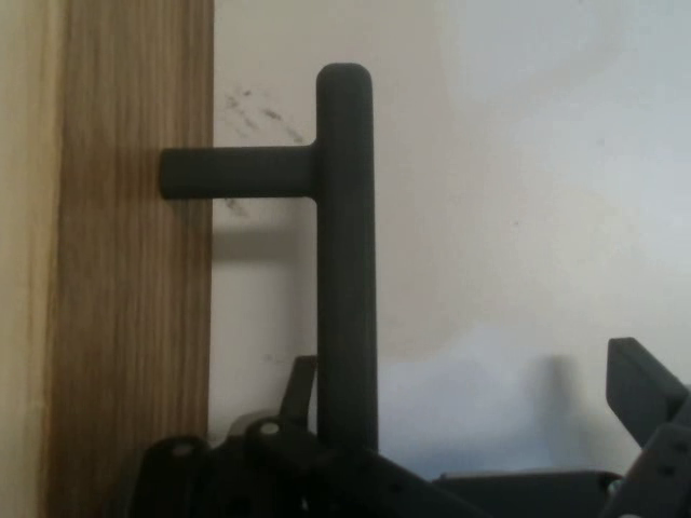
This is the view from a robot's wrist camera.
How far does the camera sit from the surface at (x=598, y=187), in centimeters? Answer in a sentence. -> The estimated depth of the surface at (x=598, y=187) from the camera is 23.0 centimeters.
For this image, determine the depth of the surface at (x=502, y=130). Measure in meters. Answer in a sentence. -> The surface at (x=502, y=130) sits 0.236 meters from the camera.
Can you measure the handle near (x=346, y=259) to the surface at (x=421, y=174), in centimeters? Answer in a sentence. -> distance from the handle near (x=346, y=259) to the surface at (x=421, y=174) is roughly 10.8 centimeters
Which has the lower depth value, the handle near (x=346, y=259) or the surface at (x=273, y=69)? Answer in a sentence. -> Looking at the handle near (x=346, y=259) and the surface at (x=273, y=69), what sits nearer the lens is the handle near (x=346, y=259).
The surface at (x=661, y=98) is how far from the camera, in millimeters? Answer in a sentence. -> In camera coordinates, the surface at (x=661, y=98) has a depth of 233 millimeters.
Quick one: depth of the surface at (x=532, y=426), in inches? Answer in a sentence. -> Looking through the camera, the surface at (x=532, y=426) is about 8.7 inches away.
